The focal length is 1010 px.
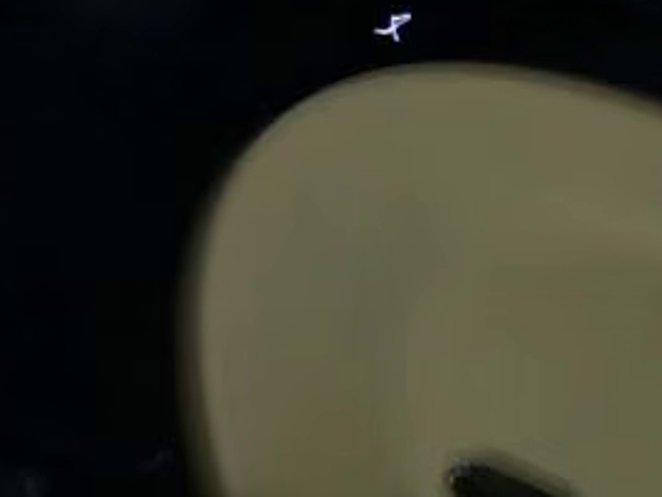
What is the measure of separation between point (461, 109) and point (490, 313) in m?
0.046

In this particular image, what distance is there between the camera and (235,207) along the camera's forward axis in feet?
0.481

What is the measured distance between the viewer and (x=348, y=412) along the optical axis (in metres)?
0.133

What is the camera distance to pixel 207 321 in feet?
0.428

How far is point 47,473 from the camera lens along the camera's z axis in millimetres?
142

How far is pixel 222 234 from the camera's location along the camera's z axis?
141mm

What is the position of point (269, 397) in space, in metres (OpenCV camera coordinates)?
(-0.007, 0.019, 0.125)

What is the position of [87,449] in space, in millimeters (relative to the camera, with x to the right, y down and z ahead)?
(-37, 31, 148)

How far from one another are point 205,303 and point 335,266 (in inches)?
1.14

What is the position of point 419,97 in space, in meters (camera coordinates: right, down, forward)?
(0.017, -0.029, 0.197)

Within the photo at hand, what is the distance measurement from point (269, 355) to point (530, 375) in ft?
0.186

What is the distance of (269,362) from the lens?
0.130m

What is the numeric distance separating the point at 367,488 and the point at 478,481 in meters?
0.022

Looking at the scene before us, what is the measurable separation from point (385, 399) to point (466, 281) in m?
0.045

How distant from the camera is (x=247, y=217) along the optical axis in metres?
0.147

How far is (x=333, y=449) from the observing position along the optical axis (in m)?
0.124

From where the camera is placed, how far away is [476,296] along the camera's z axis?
0.179 metres
